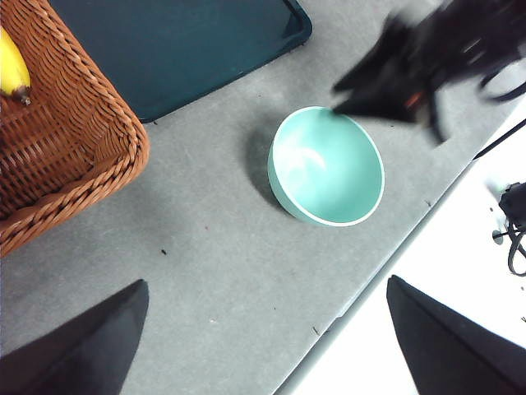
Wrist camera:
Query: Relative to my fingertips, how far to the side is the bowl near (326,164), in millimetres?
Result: 62 mm to the right
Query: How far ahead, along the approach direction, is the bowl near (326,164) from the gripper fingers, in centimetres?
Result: 29.2 cm
